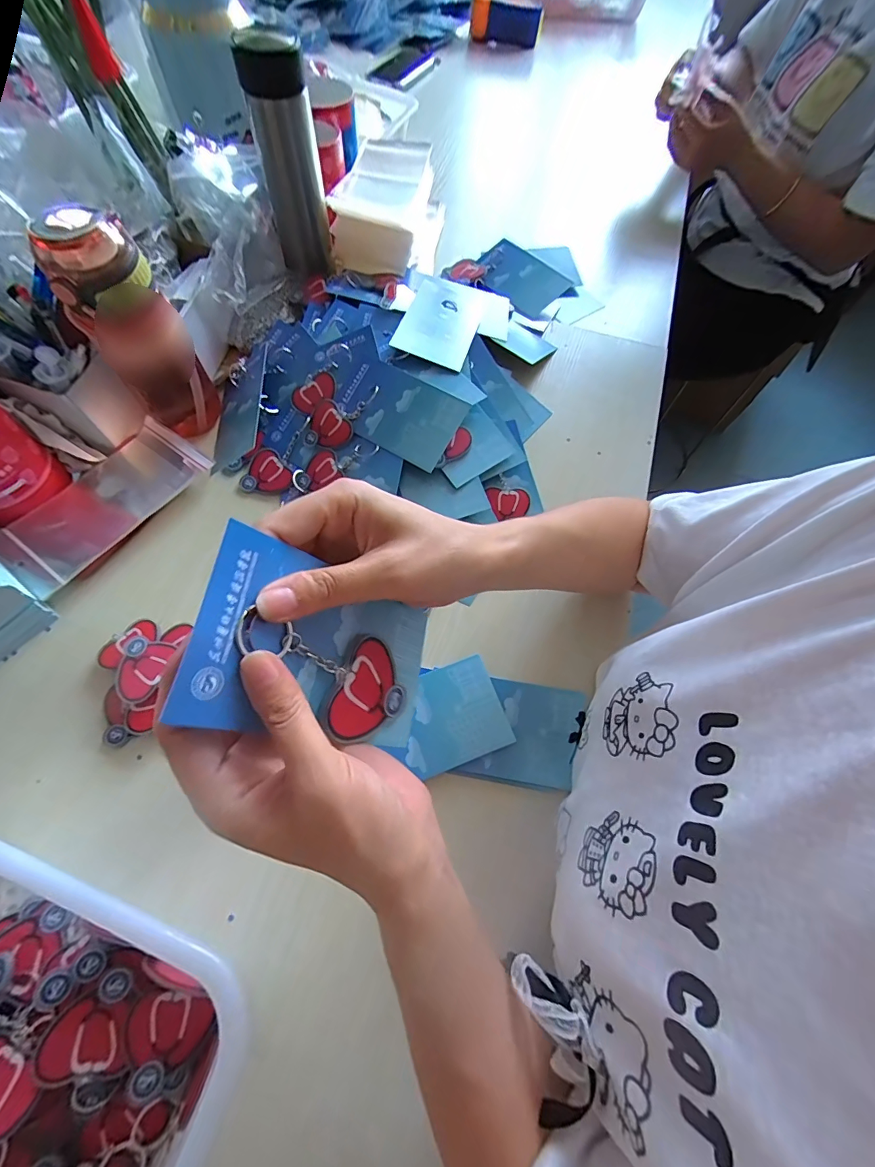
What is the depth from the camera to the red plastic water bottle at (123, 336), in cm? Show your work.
Edges: (57, 207), (197, 438)
Actual size across the line of sight ≈ 25.9 cm
Apparent size = √((197 − 57)² + (438 − 207)²) = 270 px
Focal length ≈ 440 px
Distance = focal length × actual size ÷ apparent size = 440 × 25.9 ÷ 270 = 42.2 cm
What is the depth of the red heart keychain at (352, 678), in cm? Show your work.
Edges: (252, 606), (382, 724)
Actual size across the line of sight ≈ 8.3 cm
Apparent size = √((382 − 252)² + (724 − 606)²) = 176 px
Distance = focal length × actual size ÷ apparent size = 440 × 8.3 ÷ 176 = 20.8 cm
